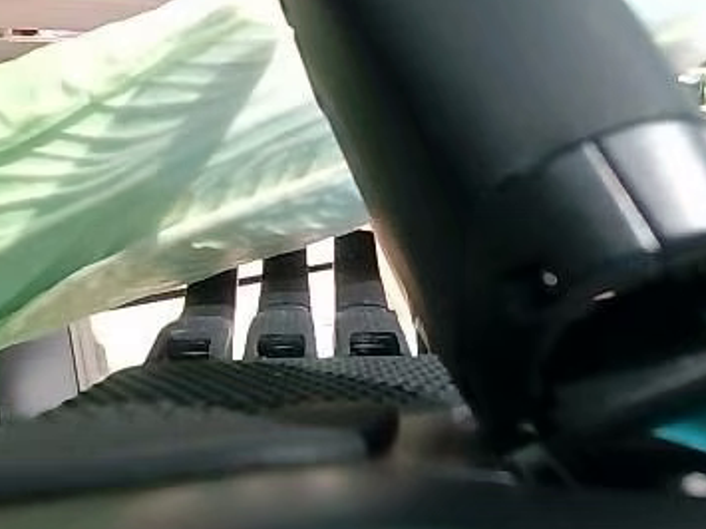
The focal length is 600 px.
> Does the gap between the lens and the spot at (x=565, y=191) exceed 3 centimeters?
Yep
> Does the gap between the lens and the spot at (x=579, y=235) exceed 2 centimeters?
Yep
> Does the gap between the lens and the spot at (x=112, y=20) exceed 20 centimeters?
Yep
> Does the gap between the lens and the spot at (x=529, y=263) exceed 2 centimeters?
Yep
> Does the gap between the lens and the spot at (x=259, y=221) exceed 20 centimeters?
Nope
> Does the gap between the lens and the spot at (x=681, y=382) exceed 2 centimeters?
Yep
